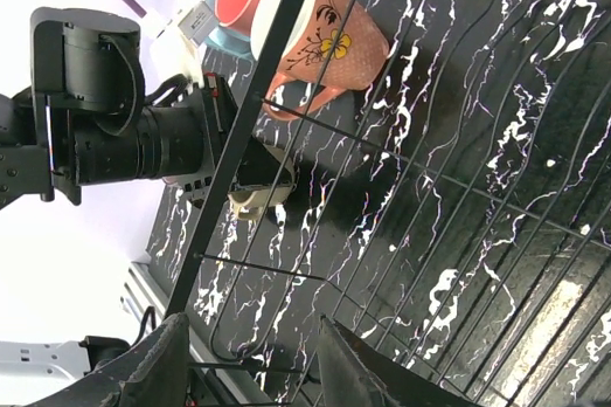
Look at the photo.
Where is the terracotta mug @ (361, 49) left-right relative to the gripper fingers, and how far? [centimetres] Reply in plain English.
Estimate: 9 centimeters to the right.
Given the gripper's current pointing direction, how far ahead of the fingertips is the terracotta cup @ (236, 0)? [centimetres] Reply in plain English.
Estimated 42 centimeters.
What is the projected distance from the fingertips to the terracotta mug @ (361, 49) along the approach direction? [centimetres] Reply in plain English.
30 centimeters more.
gripper has to go left to reach the terracotta cup @ (236, 0)? (yes/no)
Yes.
